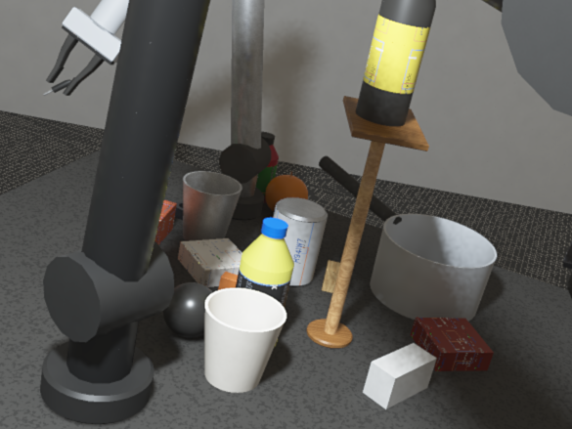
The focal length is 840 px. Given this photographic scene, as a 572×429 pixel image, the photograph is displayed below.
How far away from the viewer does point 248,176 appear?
1332mm

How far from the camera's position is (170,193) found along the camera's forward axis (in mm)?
1410

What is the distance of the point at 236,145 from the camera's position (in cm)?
132.1

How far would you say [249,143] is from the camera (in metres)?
1.329

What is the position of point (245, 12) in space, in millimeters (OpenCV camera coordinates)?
(-59, -301, 1256)

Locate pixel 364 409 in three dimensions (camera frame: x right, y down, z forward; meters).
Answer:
(0.090, 0.225, 0.962)

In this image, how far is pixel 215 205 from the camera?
1215 millimetres

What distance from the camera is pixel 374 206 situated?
128.1 cm

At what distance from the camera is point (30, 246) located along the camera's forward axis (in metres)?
1.159

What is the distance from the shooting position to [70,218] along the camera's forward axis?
4.125 ft

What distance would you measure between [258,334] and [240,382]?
7.2 cm

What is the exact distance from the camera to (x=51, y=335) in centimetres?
98.2

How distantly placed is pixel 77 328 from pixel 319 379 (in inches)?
12.27

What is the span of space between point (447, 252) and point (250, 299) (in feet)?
1.427

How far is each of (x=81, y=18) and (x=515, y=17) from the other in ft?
3.934

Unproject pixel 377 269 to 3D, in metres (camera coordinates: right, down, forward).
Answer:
(0.134, 0.080, 1.213)
